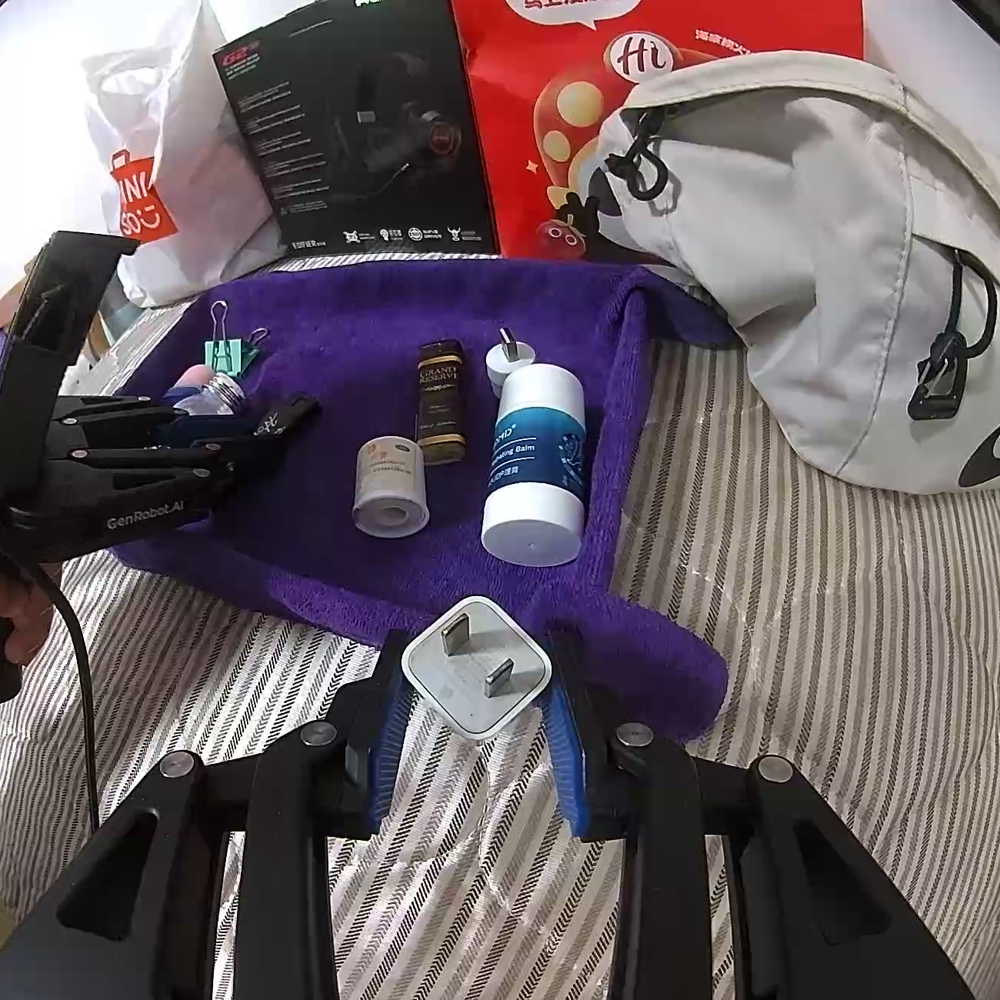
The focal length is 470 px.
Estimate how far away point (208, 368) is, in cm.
27.1
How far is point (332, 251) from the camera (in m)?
0.358
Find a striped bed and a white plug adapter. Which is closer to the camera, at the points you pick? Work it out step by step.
Striped bed: pixel (814, 655), depth ≈ 14.2 cm
White plug adapter: pixel (479, 666), depth ≈ 9.6 cm
Comparison: 9.6 < 14.2
Answer: white plug adapter
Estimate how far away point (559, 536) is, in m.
0.152
